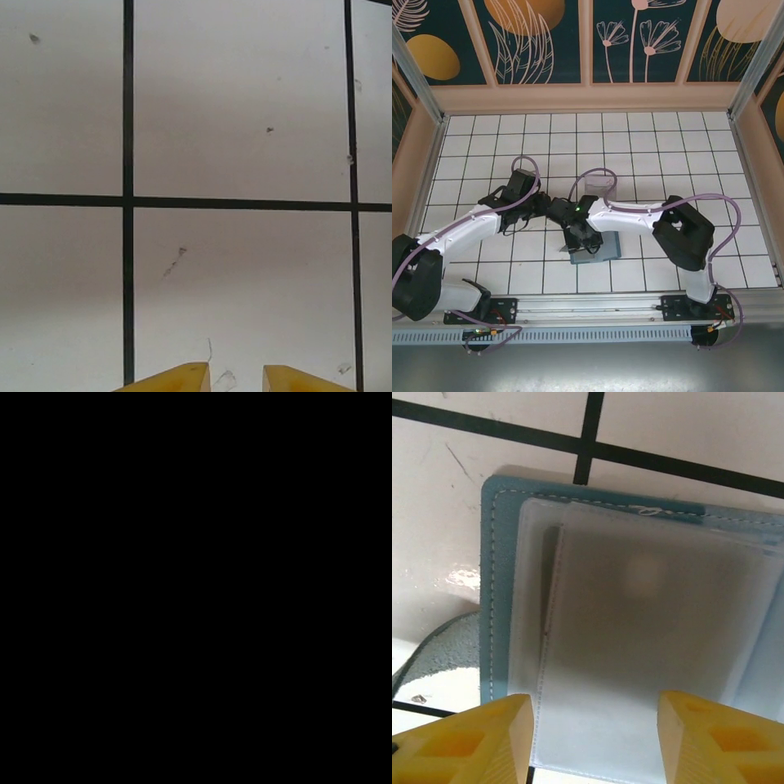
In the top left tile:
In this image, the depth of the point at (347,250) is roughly 19.1 cm.
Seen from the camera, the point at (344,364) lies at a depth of 18.4 cm.
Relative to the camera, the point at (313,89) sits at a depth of 19.5 cm.
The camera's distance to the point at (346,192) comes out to 19.4 cm.
